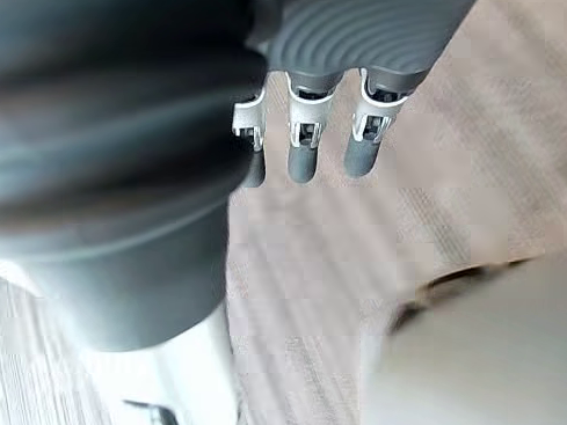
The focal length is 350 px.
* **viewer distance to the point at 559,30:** 0.50 m
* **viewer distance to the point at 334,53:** 0.08 m
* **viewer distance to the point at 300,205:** 0.68 m
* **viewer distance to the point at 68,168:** 0.04 m
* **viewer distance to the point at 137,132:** 0.04 m
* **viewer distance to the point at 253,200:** 0.73 m
